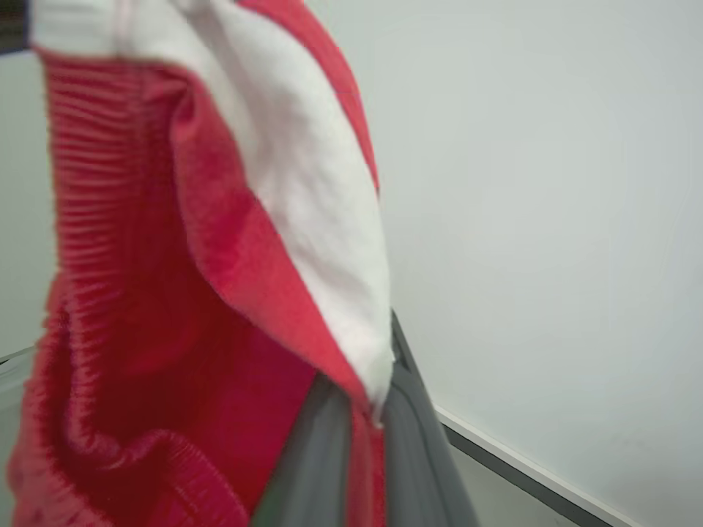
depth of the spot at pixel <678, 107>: 0.353 meters
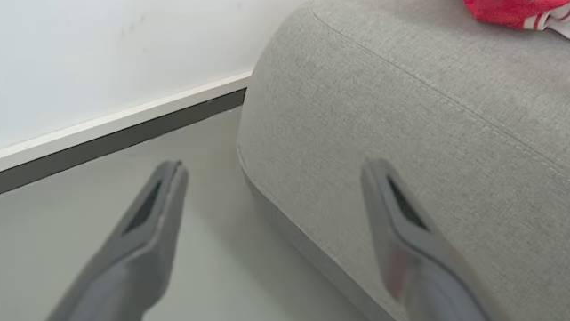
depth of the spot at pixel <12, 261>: 0.513 meters
